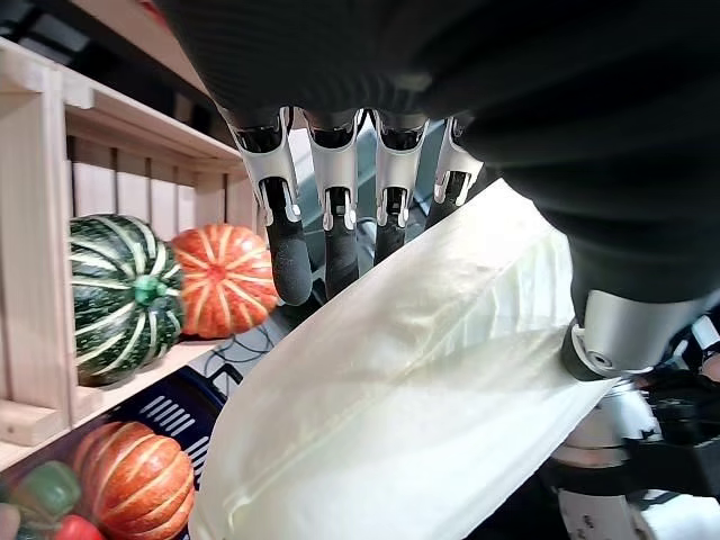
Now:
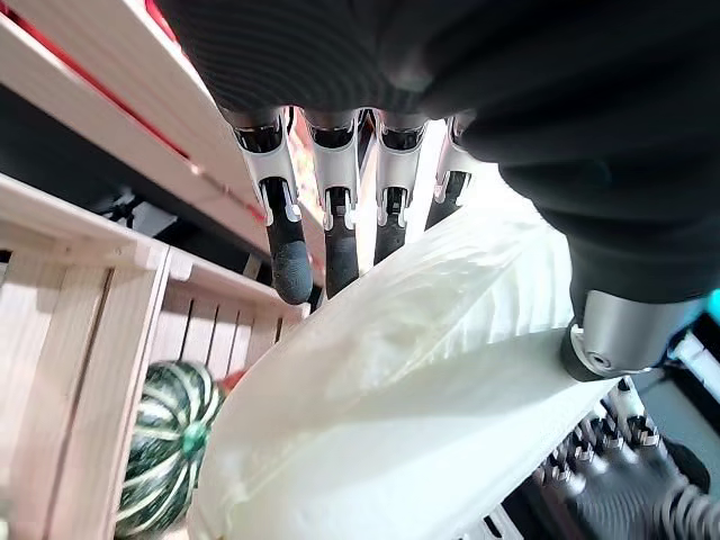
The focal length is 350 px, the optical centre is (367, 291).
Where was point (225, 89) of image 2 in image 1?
on the gripper
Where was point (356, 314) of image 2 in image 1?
moved
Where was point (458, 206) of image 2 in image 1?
moved
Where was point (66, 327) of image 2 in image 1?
out of view
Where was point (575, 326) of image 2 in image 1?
on the gripper
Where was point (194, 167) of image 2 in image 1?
out of view
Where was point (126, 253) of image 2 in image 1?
[5, 75]
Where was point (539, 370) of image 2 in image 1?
moved
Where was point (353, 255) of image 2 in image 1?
on the gripper
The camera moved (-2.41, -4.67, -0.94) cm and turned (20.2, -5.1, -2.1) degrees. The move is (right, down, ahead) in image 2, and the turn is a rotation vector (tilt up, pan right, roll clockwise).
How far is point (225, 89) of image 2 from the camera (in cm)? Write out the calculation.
In image 1: it moves with the camera, so can't triangulate
Depth by eye: about 7.7 cm
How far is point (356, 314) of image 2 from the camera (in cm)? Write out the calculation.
In image 1: it moved, so can't triangulate
Depth by eye: about 11.1 cm
